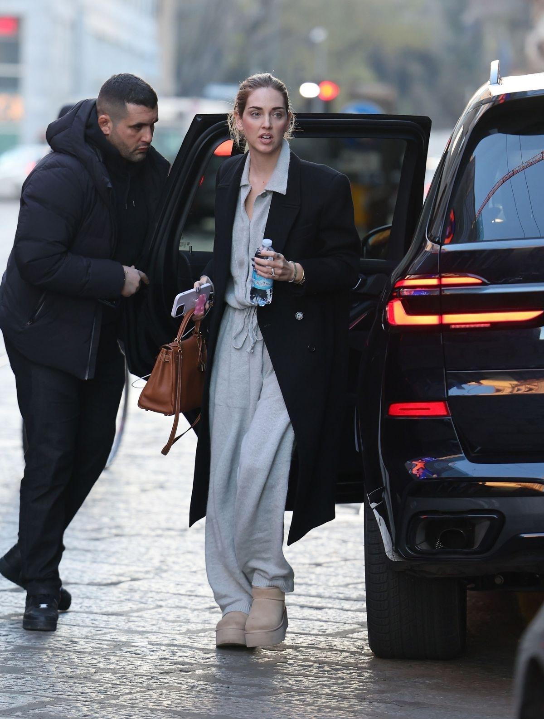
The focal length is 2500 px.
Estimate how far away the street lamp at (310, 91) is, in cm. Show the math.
Opposite edges: (298, 90), (320, 90)
Actual span ≈ 24.7 cm
Apparent span = 320 - 298 = 22 px
Depth = focal length * actual span / apparent span = 2500 * 24.7 / 22 = 2806.8 cm
